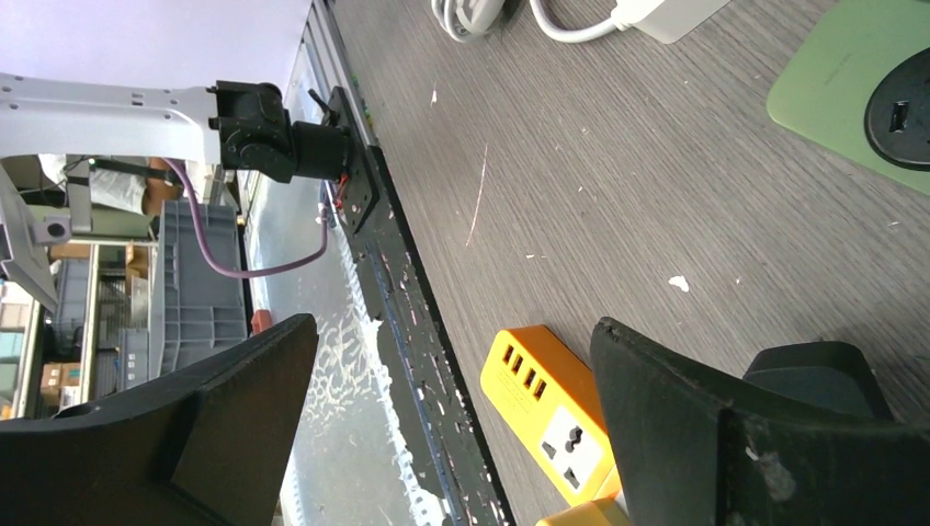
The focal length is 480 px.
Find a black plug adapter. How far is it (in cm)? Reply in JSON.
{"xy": [899, 103], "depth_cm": 14.0}
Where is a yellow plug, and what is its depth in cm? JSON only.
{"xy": [537, 380], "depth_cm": 26.3}
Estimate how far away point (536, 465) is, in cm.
30.5
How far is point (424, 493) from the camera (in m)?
0.412
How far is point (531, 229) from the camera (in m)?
0.314
